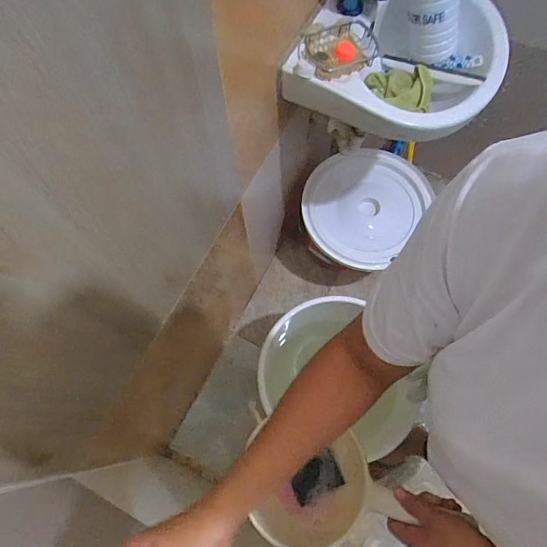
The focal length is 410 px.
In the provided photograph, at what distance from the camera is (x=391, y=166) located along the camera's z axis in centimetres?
119.9

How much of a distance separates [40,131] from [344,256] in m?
0.907

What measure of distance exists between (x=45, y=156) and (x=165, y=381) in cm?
95.2

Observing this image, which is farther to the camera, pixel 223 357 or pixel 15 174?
pixel 223 357

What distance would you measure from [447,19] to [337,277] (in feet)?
2.905

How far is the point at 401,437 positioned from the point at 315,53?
2.698 ft

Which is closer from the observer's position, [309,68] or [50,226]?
[50,226]

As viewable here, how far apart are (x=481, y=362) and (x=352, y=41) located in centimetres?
69.5

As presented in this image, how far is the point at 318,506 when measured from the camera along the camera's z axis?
592mm

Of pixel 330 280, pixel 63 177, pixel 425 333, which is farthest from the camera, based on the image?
pixel 330 280

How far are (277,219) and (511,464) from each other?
1.181 meters

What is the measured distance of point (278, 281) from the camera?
1409 mm

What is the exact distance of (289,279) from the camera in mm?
1418

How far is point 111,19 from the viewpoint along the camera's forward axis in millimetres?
369

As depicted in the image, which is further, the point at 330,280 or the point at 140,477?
the point at 330,280

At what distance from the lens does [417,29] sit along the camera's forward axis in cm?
78.4

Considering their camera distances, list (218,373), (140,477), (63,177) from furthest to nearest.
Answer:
1. (218,373)
2. (140,477)
3. (63,177)

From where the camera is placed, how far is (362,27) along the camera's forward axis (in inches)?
29.87

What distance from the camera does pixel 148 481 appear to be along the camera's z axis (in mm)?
1090

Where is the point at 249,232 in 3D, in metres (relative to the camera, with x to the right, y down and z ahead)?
(-0.083, -0.141, 1.403)

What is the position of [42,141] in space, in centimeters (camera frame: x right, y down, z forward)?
(-19.5, -11.1, 34.3)

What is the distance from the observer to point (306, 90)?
713mm

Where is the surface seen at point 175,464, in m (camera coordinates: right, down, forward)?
(-0.283, 0.556, 1.183)
